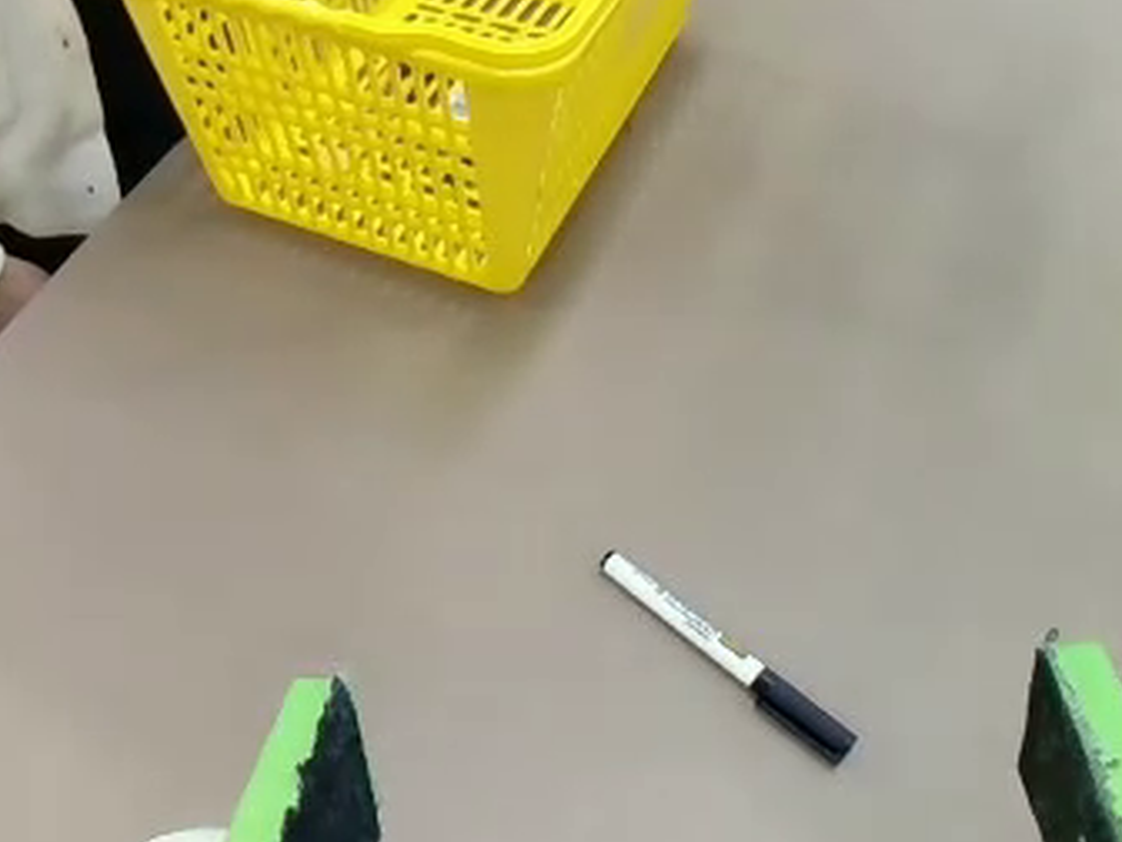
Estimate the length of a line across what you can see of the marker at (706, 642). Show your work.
Physical span: about 13.7 cm
Opposite edges: (601, 561), (846, 751)
Span in the image = sqrt((846 - 601)^2 + (751 - 561)^2) = 310 px
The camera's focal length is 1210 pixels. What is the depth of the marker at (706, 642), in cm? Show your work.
Distance from the camera = focal length * physical span / span in the image = 1210 * 13.7 / 310 = 53.5 cm
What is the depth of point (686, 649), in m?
0.514
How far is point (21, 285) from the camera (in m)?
0.681
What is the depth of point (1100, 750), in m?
0.111
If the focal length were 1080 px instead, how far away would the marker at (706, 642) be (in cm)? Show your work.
Distance from the camera = focal length * physical span / span in the image = 1080 * 13.7 / 310 = 47.7 cm
